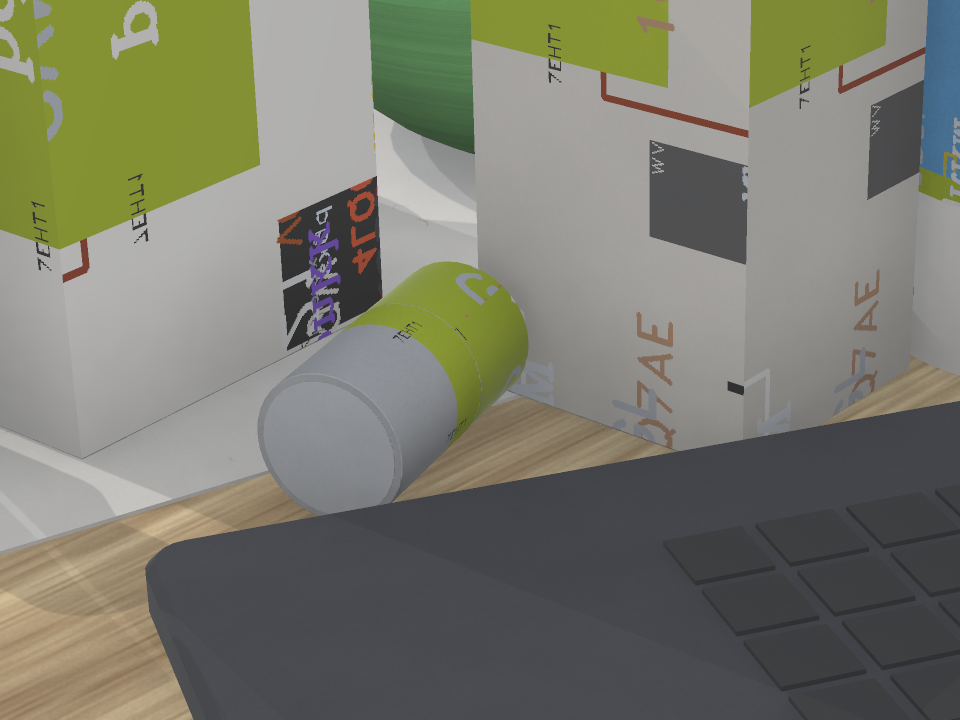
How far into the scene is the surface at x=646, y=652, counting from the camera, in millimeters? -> It's roughly 445mm from the lens.
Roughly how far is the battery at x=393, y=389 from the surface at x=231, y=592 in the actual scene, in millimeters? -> Approximately 59mm.
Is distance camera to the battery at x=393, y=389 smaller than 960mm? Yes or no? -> Yes.
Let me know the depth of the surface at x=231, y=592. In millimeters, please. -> Estimated at 468mm.
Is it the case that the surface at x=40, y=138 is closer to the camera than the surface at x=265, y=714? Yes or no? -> No.
